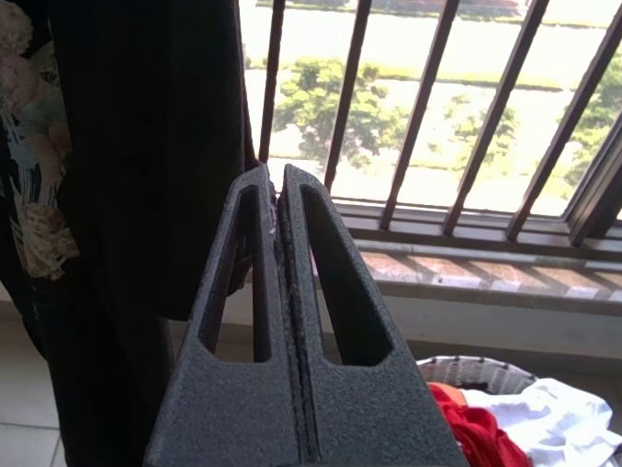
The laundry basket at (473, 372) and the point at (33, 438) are 34 inches apart.
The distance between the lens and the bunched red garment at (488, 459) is 32 inches.
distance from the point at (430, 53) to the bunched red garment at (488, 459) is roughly 23 inches
